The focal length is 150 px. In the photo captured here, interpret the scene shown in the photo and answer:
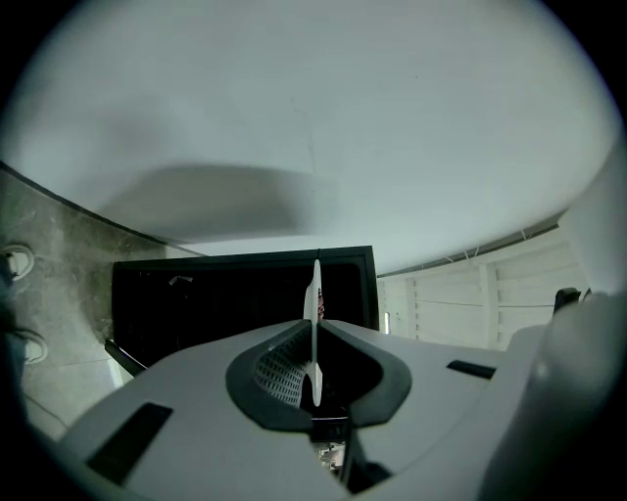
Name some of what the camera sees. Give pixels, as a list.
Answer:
- shoe (12,263)

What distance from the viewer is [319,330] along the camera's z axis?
0.318 feet

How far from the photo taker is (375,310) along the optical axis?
0.927 ft

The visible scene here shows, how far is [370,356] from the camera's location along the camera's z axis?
61mm

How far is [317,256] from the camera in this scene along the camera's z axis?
0.313 meters

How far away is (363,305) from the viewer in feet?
0.934

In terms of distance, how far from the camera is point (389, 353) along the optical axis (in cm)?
6.0

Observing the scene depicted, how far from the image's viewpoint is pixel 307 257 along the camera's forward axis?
1.029 feet

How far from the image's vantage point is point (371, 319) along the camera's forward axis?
0.910 ft
